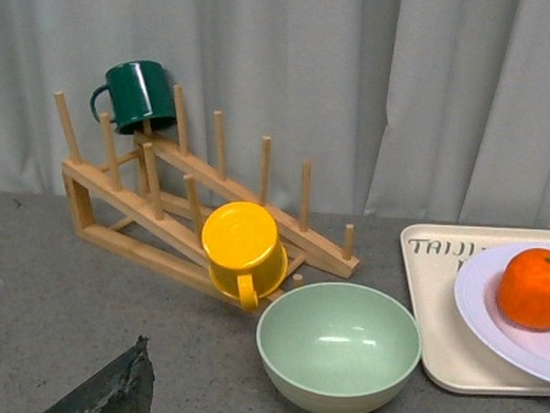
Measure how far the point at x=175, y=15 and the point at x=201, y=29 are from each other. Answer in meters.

I get 0.031 m.

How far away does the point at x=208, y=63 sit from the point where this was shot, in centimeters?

Maybe 69.8 cm.

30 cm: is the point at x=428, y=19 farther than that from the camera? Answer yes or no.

Yes

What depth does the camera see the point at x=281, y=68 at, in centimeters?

68.0 cm, roughly.

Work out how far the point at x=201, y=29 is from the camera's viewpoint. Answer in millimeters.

Close to 680 mm.

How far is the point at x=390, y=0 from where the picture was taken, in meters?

Roughly 0.640 m from the viewpoint.

